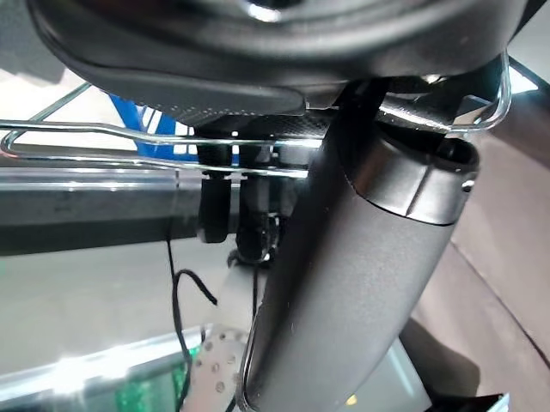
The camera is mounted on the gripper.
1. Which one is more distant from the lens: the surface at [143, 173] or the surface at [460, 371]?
The surface at [460, 371].
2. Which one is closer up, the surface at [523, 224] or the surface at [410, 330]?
The surface at [523, 224].
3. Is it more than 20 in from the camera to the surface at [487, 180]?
Yes.
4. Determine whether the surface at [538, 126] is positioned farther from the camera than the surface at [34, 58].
Yes.
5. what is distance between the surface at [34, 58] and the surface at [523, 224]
54.6 in.
